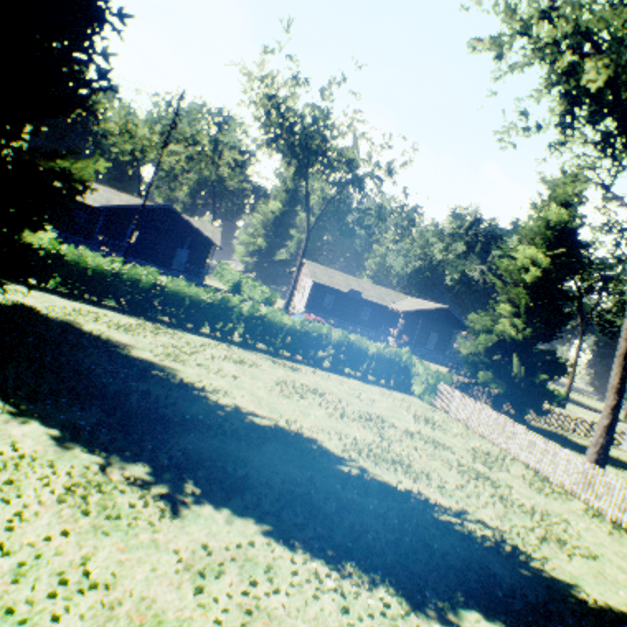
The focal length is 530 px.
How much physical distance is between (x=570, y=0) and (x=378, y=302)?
4835 centimetres

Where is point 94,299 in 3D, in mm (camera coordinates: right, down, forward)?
(-9883, -729, 25324)

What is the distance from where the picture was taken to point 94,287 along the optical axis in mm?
25535

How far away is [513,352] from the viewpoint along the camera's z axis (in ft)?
103

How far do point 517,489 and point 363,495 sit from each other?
23.8 feet

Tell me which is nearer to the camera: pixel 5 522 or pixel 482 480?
pixel 5 522

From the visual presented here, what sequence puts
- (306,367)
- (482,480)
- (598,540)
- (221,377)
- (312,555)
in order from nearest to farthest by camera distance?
(312,555)
(598,540)
(482,480)
(221,377)
(306,367)

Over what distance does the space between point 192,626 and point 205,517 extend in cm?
256

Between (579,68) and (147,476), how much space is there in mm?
19070

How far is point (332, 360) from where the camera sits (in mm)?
28933

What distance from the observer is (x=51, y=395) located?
12.1 meters

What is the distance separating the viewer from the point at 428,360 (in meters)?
60.7

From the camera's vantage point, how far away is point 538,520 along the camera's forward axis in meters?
14.0

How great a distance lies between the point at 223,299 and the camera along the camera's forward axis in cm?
2721

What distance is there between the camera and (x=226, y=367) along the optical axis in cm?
2079

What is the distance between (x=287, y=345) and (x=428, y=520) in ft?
55.4

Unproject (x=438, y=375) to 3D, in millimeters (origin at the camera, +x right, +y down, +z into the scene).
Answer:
(6704, 3230, 27729)

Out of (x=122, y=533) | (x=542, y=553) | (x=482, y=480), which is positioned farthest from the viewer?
(x=482, y=480)

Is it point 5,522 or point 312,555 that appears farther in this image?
point 312,555

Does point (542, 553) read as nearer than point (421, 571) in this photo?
No

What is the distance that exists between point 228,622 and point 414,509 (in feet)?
21.0

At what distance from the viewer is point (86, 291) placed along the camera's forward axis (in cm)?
2539

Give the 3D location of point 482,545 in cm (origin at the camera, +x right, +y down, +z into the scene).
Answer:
(360, 484, 1112)
